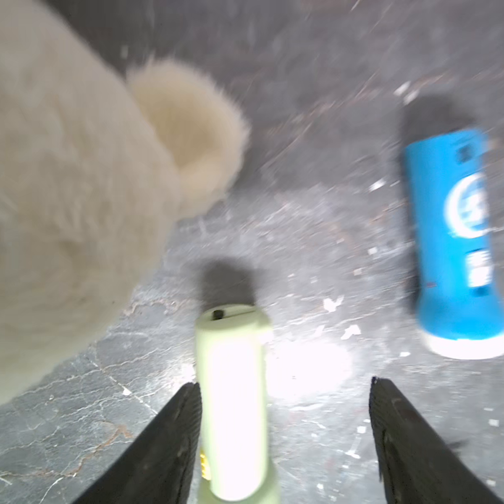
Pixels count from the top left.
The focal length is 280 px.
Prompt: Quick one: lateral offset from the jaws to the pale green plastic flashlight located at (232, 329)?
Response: 26 mm left.

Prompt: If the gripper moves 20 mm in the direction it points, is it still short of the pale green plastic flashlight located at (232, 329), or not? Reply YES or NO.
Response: YES.

